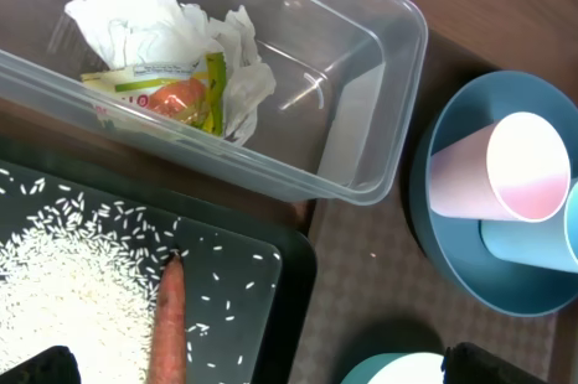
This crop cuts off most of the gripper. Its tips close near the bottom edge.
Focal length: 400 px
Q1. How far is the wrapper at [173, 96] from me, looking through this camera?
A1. The depth is 9.4 inches.

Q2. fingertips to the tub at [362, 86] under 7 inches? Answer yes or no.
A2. No.

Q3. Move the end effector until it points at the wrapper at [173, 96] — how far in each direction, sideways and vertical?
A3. Go 2.0 inches to the left and 1.4 inches up.

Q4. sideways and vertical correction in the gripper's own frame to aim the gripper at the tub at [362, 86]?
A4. In the gripper's own frame, pointing the fingers straight at the tub at [362, 86] calls for a shift of 3.0 inches to the right and 1.3 inches up.

